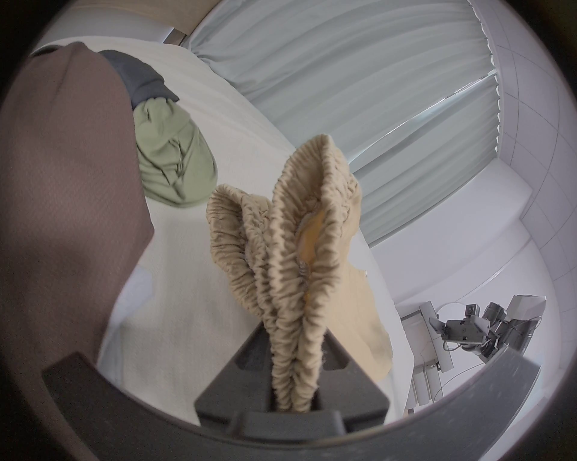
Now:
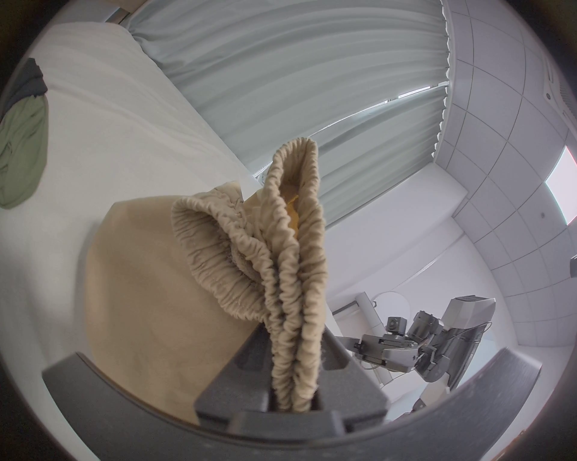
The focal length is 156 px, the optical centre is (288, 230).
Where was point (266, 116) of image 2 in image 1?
[336, 125]
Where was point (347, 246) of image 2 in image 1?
[414, 251]
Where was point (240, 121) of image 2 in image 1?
[312, 132]
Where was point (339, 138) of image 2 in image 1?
[405, 140]
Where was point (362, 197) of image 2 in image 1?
[429, 199]
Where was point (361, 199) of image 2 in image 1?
[428, 201]
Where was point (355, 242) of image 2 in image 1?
[423, 246]
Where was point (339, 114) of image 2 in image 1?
[403, 117]
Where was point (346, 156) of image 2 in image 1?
[413, 158]
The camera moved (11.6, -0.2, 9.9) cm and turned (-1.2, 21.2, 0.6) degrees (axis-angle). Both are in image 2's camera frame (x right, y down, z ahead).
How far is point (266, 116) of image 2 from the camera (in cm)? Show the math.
Match in image 1: (336, 125)
Lens distortion: too large to triangulate
Estimated depth ≈ 90.3 cm
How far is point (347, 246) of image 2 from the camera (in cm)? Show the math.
Match in image 1: (414, 251)
Lens distortion: too large to triangulate
Estimated depth ≈ 206.1 cm
